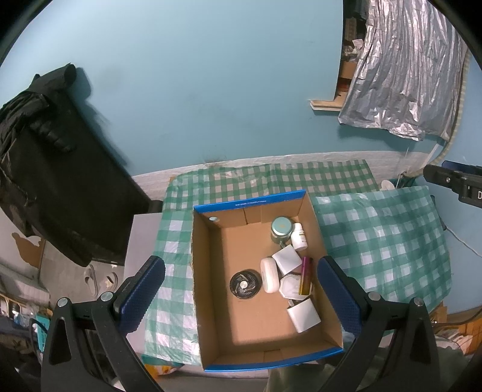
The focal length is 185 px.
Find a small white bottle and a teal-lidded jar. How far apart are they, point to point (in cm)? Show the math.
Small white bottle: at (299, 237), depth: about 37.4 cm
Teal-lidded jar: at (282, 229), depth: about 35.6 cm
Difference in the image plane: about 4.5 cm
Depth difference = 37.4 - 35.6 = 1.8 cm
Distance = sqrt(difference in the image plane^2 + depth difference^2) = sqrt(4.5^2 + 1.8^2) = 4.8 cm
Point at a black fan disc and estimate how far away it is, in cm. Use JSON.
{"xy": [246, 284], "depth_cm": 34.1}
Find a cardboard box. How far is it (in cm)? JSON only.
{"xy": [210, 301], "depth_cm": 33.3}
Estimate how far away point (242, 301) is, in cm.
34.8
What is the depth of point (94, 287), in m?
1.02
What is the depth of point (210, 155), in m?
0.90
